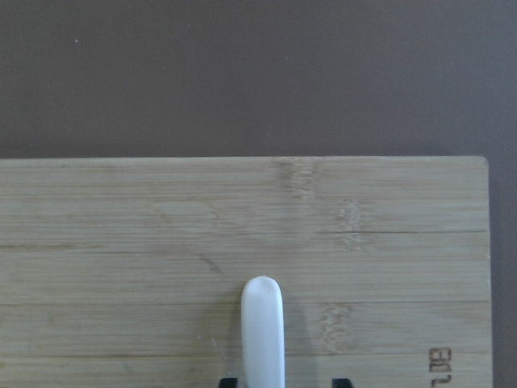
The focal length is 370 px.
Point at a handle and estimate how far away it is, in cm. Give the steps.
Pixel: (262, 331)
Opposite edges: (241, 333), (283, 331)
Size in the image = sqrt((283 - 241)^2 + (333 - 331)^2) = 42 px
Actual size: about 1.7 cm
Depth = focal length * actual size / size in the image = 370 * 1.7 / 42 = 15.0 cm
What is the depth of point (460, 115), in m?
0.18
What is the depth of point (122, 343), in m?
0.16
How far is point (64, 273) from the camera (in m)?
0.16
